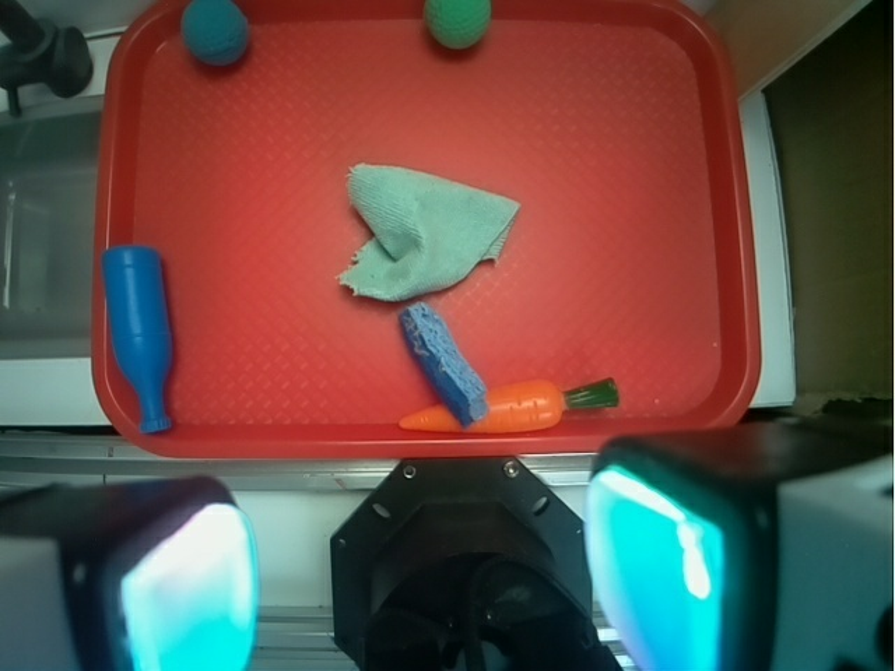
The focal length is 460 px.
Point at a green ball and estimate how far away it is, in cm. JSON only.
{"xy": [459, 21], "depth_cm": 27.2}
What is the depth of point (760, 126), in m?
0.304
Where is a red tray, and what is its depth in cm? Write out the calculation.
Position in the image: (698, 210)
Opposite edges: (95, 229), (750, 229)
Span in the image = 750 − 95 = 655 px
True span ≈ 41.1 cm
Depth = focal length × true span / span in the image = 460 × 41.1 / 655 = 28.9 cm
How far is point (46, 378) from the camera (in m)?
0.294
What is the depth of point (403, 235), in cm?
27.3
